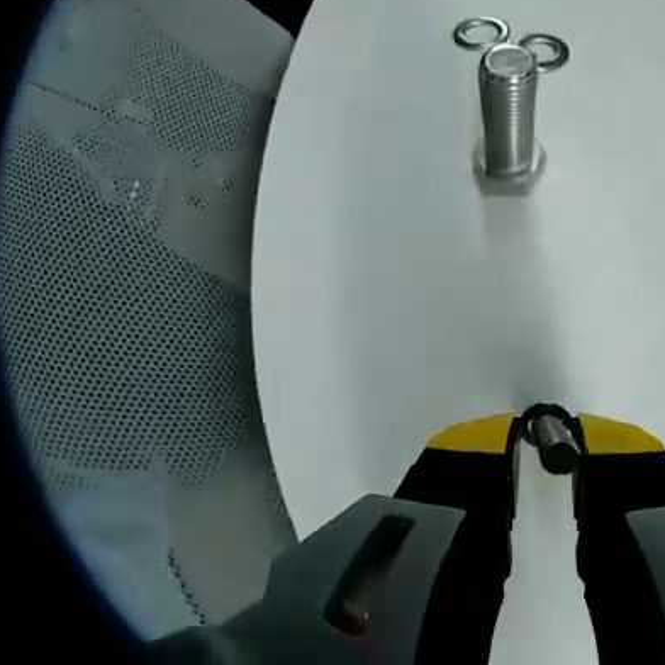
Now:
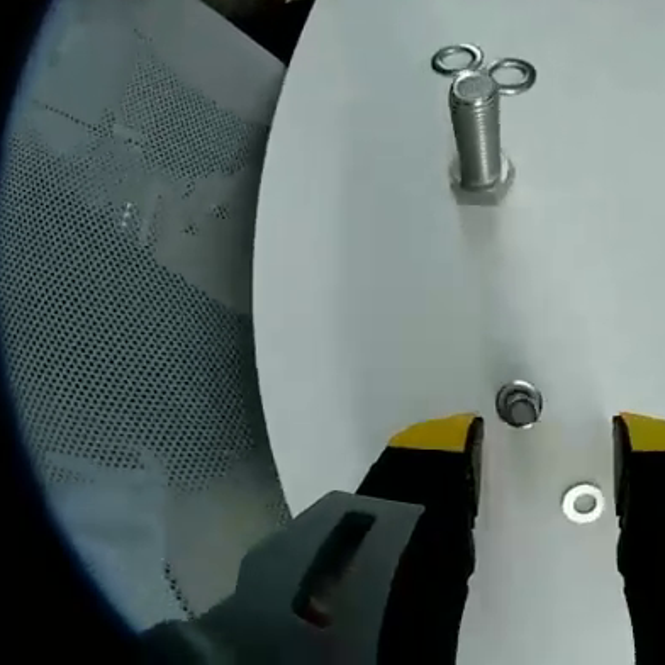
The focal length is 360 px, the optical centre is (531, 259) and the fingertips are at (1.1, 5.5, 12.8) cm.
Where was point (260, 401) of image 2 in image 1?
[256, 388]
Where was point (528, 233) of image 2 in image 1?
[560, 227]
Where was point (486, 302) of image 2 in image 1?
[511, 302]
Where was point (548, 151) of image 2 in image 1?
[582, 137]
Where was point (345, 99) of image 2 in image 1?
[360, 70]
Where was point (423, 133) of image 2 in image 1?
[444, 111]
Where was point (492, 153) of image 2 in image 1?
[524, 137]
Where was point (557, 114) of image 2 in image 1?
[591, 97]
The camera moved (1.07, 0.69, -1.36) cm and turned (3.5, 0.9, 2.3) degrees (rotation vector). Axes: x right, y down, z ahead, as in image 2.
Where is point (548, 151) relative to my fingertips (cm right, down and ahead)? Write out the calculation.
Same point in image 1: (582, 137)
Lens distortion: small
Without the rotation = (582, 137) rotated by (-3.5, -0.9, -2.3) degrees = (571, 159)
Parallax in x = 571 − 548 = 23 px
Pixels from centre = 571 − 531 = 40 px
Depth = (focal length × move right − pixels from centre × move ahead) / parallax = (360 × 1.07 − 40 × (-1.36)) / 23 = (385.2 − (-54.4)) / 23 = 439.6 / 23 = 19.1 cm
Right of the camera ≈ 0.9 cm
Down from the camera ≈ -5.9 cm
From the fingertips = (right, down, depth) − fingertips = (0.9, -5.9, 19.1) − (1.1, 5.5, 12.8) = (-0.2, -11.4, 6.3) cm
Would the fingertips close on that exact spot? no
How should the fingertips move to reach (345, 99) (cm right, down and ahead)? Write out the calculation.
Same point in image 1: (360, 70)
Lens distortion: too large to triangulate
Depth ≈ 21.0 cm
Right of the camera ≈ -13.1 cm
Down from the camera ≈ -11.3 cm
From the fingertips = (right, down, depth) − fingertips = (-13.1, -11.3, 21.0) − (1.1, 5.5, 12.8) = (-14.2, -16.8, 8.2) cm
Would the fingertips close on that exact spot? no
